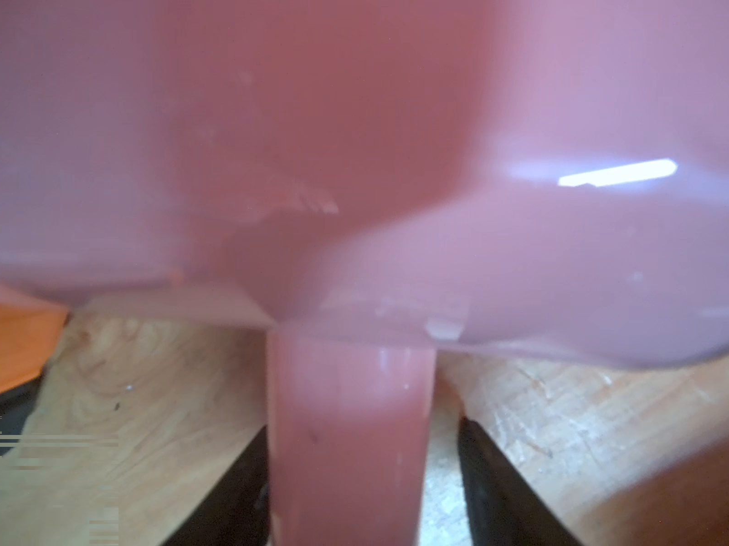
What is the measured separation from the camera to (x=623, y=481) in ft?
0.334

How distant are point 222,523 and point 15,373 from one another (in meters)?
0.086

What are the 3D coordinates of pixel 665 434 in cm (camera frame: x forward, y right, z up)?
(10.0, 10.0, -5.0)

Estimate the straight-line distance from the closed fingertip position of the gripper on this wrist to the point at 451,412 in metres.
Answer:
0.027

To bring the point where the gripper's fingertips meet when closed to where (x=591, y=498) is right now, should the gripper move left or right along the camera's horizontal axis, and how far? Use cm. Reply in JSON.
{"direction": "right", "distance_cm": 7.4}

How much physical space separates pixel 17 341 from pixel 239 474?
8.2cm

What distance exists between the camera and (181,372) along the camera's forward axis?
102mm

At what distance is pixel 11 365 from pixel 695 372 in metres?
0.215

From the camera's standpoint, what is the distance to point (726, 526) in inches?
3.99

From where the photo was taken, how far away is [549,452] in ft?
0.333

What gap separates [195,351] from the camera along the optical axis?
101 mm

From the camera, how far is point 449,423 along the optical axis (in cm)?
10.1

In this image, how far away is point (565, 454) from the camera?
10.1cm

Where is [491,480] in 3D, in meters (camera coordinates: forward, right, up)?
(0.078, 0.032, -0.049)

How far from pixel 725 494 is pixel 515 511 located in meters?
0.095

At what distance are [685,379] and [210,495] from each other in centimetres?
14.3

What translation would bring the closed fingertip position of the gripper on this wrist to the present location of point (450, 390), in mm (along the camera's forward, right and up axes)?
(4, 25, 13)

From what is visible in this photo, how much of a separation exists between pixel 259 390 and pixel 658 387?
131 millimetres

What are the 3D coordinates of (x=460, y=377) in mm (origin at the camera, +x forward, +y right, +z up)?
(100, 32, -32)

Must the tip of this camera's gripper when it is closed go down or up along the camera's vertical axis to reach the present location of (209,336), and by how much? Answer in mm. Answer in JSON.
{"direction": "up", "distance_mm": 30}

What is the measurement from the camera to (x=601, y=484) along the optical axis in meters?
0.102

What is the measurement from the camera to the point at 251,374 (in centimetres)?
10.1
